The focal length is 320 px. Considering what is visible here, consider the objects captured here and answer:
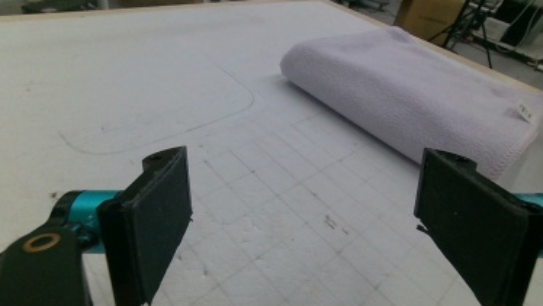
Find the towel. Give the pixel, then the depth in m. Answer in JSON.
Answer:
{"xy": [407, 97], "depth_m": 0.231}

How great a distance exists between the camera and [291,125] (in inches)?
9.69

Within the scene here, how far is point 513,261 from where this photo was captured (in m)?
0.062

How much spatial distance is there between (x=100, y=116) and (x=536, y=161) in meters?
0.353

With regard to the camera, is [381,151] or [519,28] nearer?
[381,151]

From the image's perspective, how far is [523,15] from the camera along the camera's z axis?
264.0cm

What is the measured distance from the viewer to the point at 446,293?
0.515 feet

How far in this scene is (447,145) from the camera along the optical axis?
209 mm

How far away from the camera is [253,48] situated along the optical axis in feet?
1.142

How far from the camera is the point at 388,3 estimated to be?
3408 mm

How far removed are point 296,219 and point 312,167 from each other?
0.047 meters

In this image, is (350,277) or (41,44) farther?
(41,44)

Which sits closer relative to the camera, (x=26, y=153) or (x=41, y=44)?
(x=26, y=153)

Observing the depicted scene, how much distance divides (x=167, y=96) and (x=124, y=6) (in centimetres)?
227.9

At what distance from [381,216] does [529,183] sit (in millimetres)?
146

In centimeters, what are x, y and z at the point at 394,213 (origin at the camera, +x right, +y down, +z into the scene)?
(7.5, 3.7, 19.3)

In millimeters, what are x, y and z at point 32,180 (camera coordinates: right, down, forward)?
(-126, 15, 166)

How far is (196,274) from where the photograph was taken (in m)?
0.143
